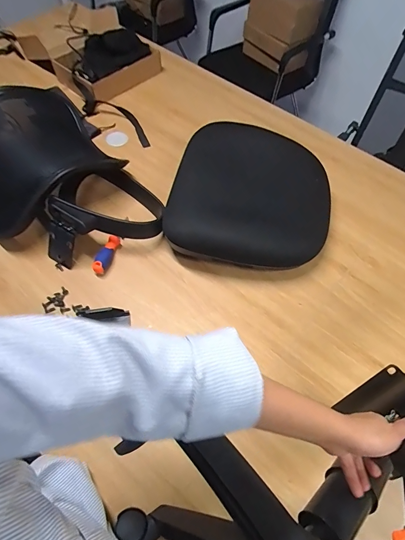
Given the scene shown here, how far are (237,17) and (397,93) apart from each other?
3.934 ft

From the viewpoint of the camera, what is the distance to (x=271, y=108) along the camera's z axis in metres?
1.27

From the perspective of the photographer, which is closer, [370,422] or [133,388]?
[133,388]

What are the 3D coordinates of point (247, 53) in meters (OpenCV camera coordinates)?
(0.279, -1.294, 2.112)

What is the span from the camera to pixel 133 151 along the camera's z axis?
43.36 inches

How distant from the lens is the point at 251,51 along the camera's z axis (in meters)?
2.12

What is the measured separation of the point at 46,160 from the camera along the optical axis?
116.5 cm

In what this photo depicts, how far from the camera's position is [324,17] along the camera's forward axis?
1824 millimetres

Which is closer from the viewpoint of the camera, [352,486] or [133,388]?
[133,388]

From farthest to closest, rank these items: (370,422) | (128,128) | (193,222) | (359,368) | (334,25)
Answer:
(334,25) → (128,128) → (193,222) → (359,368) → (370,422)

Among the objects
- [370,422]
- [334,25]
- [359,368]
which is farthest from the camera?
[334,25]

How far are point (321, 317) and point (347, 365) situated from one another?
122 millimetres

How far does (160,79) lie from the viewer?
1.30 meters

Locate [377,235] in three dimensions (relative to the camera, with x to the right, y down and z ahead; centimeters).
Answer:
(52.0, -9.9, 95.5)

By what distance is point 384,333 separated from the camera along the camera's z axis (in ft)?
2.42

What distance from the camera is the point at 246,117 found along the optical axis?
48.73 inches

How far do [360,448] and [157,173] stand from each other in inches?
34.40

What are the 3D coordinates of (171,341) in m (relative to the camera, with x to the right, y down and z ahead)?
(-0.029, 0.070, 0.309)

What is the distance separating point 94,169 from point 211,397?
77.9cm

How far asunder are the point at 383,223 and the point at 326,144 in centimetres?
36.4

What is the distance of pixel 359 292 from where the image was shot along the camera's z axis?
0.80m

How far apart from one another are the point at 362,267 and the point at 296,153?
1.146ft

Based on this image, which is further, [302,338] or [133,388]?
[302,338]
